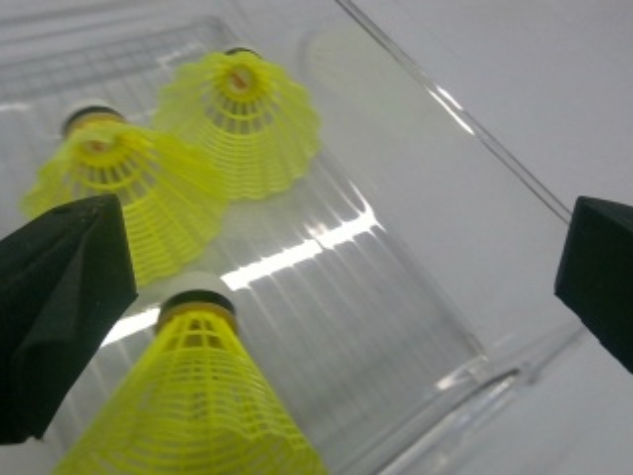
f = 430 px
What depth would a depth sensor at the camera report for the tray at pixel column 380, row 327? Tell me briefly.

Somewhere near 17.8 centimeters.

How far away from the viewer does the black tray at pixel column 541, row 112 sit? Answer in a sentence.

There isn't a black tray in this view.

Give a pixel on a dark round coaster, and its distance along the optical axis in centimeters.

I don't see a dark round coaster.

